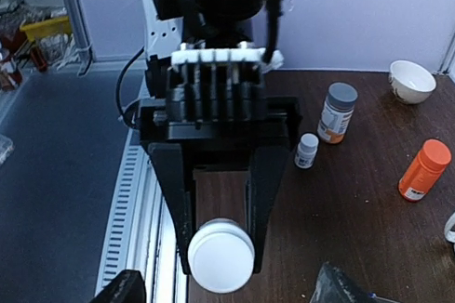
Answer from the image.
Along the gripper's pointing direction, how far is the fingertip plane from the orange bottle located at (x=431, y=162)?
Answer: approx. 0.283 m
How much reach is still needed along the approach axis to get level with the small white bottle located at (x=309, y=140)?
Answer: approx. 0.381 m
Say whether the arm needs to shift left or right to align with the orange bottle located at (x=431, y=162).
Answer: right
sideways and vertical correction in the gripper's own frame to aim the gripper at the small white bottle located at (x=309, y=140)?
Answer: 0.132 m right, 0.148 m down
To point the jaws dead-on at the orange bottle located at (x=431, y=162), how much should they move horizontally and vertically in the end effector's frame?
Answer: 0.308 m right, 0.137 m down
